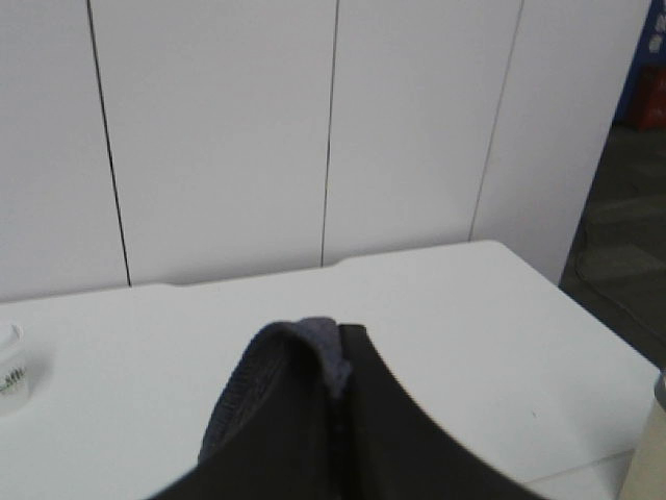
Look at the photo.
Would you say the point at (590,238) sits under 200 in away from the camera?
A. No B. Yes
B. Yes

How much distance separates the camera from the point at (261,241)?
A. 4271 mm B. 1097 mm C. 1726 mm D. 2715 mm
B. 1097 mm

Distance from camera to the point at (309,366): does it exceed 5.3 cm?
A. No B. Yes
B. Yes

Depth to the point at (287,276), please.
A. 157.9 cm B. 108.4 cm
B. 108.4 cm

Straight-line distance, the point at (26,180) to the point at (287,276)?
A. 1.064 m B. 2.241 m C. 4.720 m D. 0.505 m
D. 0.505 m

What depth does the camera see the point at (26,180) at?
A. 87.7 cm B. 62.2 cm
A. 87.7 cm

